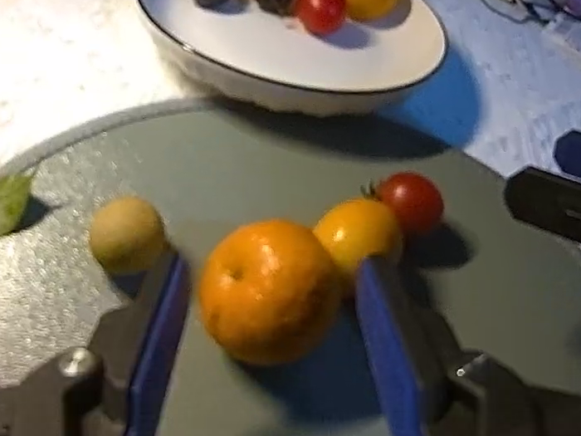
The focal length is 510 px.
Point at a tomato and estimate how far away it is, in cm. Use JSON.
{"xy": [320, 8], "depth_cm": 27.4}
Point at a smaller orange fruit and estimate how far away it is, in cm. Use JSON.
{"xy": [270, 286], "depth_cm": 13.5}
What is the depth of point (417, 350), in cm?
8.1
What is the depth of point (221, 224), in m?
0.193
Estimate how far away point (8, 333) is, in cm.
14.2
